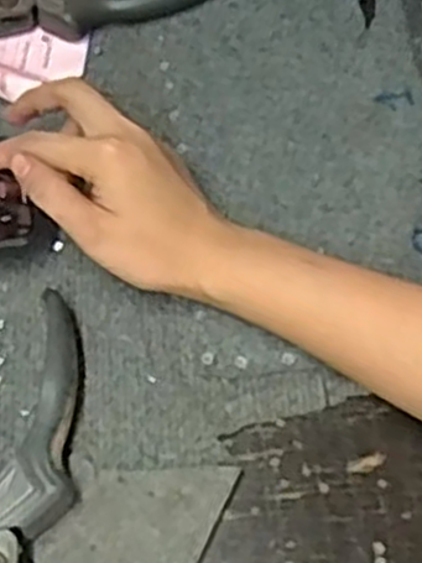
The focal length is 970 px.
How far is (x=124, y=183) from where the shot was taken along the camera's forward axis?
0.470m

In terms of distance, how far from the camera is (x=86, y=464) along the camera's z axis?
468mm

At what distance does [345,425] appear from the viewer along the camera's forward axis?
485 millimetres

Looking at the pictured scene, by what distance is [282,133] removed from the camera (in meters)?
0.568

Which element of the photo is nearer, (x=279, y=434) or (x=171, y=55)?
(x=279, y=434)

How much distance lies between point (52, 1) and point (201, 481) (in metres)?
0.308

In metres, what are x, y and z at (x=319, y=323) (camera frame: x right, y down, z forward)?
(0.051, 0.020, 0.469)

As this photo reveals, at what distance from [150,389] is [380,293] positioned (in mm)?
123

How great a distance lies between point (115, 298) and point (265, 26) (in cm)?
21.5

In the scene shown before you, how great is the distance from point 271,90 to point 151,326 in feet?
0.561

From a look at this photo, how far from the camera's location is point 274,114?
575 mm

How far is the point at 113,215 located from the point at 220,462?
0.128m

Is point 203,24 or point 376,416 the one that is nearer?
point 376,416

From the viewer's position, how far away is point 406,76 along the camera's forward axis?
1.925ft

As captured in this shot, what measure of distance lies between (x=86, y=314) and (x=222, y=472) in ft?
0.360

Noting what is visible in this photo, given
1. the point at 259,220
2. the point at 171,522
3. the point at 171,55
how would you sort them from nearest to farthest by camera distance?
the point at 171,522 < the point at 259,220 < the point at 171,55

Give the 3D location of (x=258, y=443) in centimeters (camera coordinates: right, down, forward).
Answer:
(2.2, 7.8, 47.8)

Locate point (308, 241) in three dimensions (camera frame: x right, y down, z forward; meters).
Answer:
(0.053, -0.022, 0.534)

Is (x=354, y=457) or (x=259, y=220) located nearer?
(x=354, y=457)

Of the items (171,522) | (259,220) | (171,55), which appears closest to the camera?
(171,522)

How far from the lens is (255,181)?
55.0 cm

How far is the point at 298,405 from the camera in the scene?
48.7cm

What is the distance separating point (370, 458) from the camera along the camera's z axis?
47.7 centimetres
